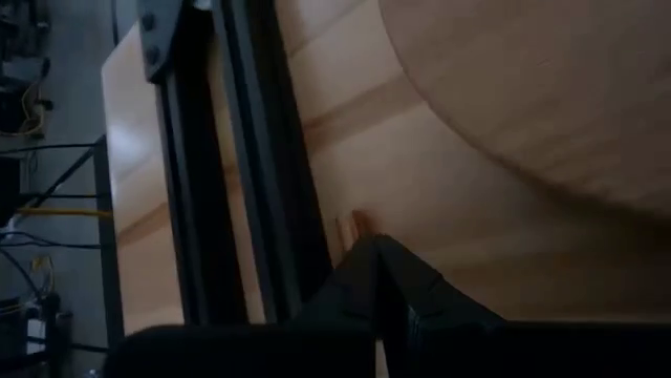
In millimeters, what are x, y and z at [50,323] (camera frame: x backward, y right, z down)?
(-2397, -2049, 941)

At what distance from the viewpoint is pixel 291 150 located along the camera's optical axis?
0.440 feet

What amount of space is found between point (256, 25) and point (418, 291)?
0.124 metres

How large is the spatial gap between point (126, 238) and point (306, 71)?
0.185 m

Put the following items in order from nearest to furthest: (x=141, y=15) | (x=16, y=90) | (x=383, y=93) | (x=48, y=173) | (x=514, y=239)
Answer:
(x=514, y=239), (x=383, y=93), (x=141, y=15), (x=48, y=173), (x=16, y=90)

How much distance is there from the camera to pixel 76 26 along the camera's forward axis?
2.669 metres

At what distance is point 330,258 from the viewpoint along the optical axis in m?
0.130

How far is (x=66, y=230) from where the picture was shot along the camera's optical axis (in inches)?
87.07

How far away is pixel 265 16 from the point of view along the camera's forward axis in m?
0.146

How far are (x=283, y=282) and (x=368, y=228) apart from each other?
0.036 meters

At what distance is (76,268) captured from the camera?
220.1cm

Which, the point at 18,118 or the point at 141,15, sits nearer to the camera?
the point at 141,15

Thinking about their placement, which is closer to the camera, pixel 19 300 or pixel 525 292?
pixel 525 292

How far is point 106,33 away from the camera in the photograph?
2.334 meters

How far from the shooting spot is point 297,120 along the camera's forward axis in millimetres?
140

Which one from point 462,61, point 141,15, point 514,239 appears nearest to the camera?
point 462,61

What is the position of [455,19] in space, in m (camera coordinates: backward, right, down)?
(-0.072, 0.025, -0.037)

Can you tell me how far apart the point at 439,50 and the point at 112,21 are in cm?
294.1

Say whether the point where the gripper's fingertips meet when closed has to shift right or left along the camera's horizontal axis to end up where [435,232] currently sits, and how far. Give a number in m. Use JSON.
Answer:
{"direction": "right", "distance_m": 0.021}

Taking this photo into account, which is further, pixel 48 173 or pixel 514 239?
pixel 48 173

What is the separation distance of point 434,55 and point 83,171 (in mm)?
2693

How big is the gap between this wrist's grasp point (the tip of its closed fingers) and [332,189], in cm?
3.2

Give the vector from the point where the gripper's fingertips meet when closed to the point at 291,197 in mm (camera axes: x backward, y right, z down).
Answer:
(-16, -27, -17)

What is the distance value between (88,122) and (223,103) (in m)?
2.893

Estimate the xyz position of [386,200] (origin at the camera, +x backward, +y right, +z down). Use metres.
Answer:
(-0.117, 0.017, 0.003)

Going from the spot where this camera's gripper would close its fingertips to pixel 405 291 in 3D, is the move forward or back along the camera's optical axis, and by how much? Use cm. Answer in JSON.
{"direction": "back", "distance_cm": 4.0}

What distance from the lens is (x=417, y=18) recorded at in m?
0.078
